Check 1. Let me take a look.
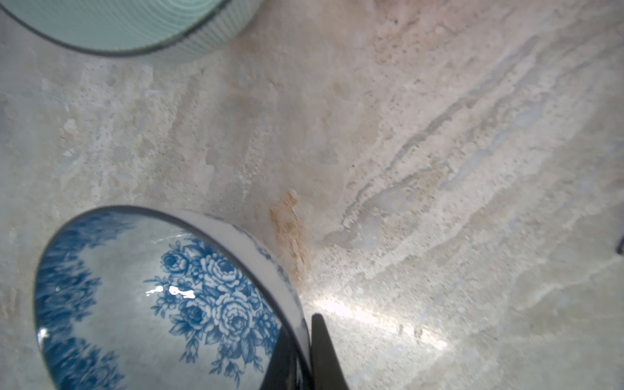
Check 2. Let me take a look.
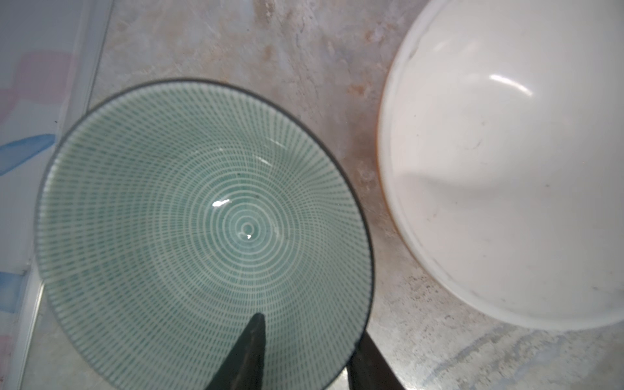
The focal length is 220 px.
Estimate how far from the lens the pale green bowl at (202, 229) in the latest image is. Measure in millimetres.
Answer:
About 117 millimetres.
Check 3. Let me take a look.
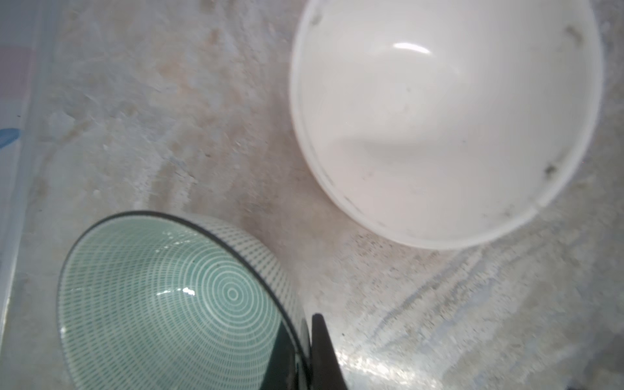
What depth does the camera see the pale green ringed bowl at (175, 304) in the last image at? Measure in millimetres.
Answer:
About 126 millimetres.
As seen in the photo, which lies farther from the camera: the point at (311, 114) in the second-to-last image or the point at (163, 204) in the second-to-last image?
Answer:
The point at (311, 114) in the second-to-last image.
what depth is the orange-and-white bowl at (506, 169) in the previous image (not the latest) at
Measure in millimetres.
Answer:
About 117 millimetres.
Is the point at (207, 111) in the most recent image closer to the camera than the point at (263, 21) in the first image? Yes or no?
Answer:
No.
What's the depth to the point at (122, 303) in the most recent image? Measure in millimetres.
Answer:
About 111 millimetres.
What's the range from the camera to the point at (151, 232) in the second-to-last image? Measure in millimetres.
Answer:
About 101 millimetres.
